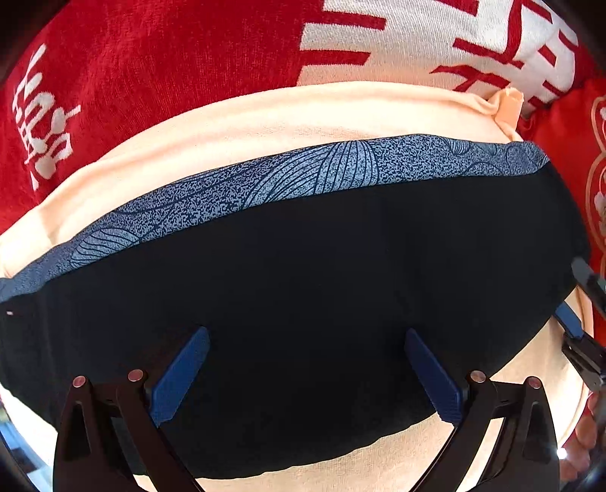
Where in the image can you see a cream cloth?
[235, 125]

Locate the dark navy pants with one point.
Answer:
(303, 295)

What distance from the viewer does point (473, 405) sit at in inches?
1.81

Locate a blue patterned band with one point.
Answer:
(303, 174)
